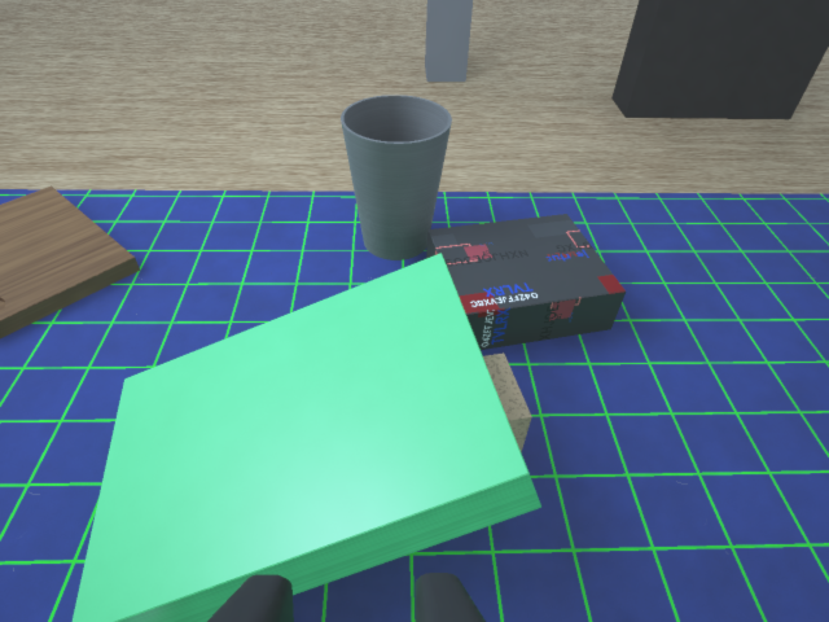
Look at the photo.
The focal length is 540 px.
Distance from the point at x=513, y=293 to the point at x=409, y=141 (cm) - 14.4cm
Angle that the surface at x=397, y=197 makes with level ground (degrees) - 83°
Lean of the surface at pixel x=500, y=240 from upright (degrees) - 90°
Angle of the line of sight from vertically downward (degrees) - 46°
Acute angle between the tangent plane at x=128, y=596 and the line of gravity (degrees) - 70°
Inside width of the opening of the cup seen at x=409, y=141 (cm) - 8.8cm
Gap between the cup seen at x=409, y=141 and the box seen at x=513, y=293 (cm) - 1.5cm
